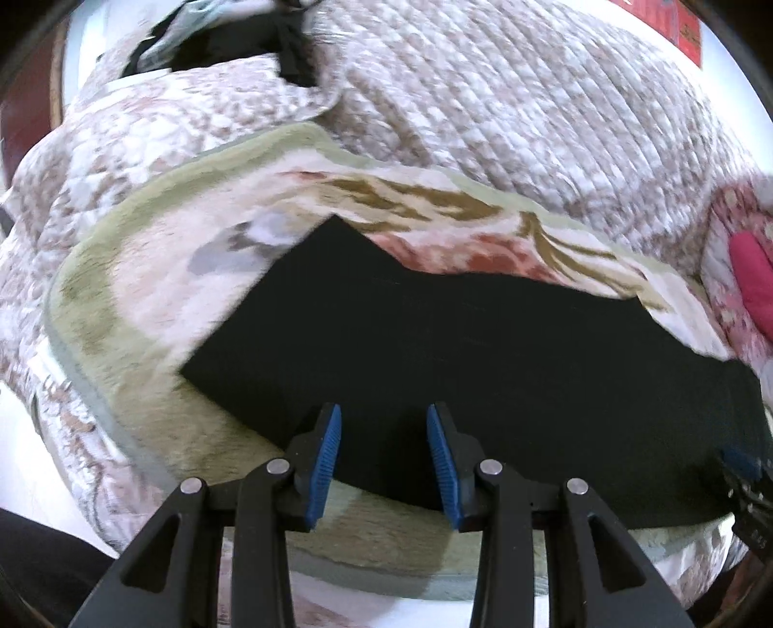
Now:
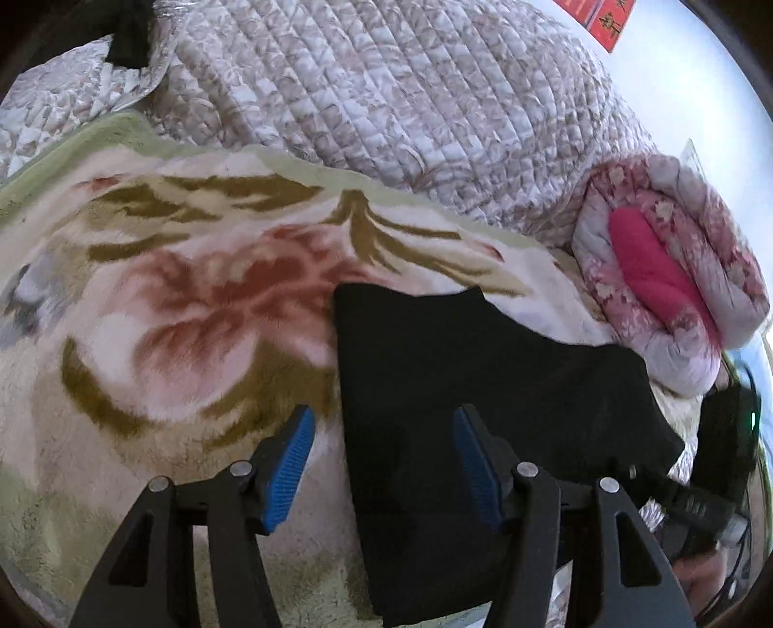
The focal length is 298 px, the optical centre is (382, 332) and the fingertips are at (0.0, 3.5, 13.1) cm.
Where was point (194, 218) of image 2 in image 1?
[411, 216]
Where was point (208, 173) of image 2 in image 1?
[413, 181]
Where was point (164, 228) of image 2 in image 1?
[389, 218]
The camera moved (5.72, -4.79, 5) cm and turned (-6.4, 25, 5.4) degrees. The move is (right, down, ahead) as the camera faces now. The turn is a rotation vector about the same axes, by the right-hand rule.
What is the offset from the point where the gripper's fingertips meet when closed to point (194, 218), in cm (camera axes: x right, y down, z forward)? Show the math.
In image 1: (411, 216)
Lens distortion: too large to triangulate
Estimated depth ≈ 20.3 cm
Right of the camera ≈ -15.9 cm
Down from the camera ≈ -9.7 cm
Offset = (right, down, depth) - fingertips = (-15.9, -9.7, 20.3) - (0.0, 3.5, 13.1) = (-15.9, -13.2, 7.2) cm
If I closed now, would that point be between the fingertips? no
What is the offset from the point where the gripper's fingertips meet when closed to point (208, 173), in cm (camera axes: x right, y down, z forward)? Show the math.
In image 1: (413, 181)
Lens distortion: too large to triangulate
Estimated depth ≈ 22.3 cm
Right of the camera ≈ -16.9 cm
Down from the camera ≈ -15.5 cm
Offset = (right, down, depth) - fingertips = (-16.9, -15.5, 22.3) - (0.0, 3.5, 13.1) = (-16.9, -19.0, 9.2) cm
If I closed now, would that point be between the fingertips? no
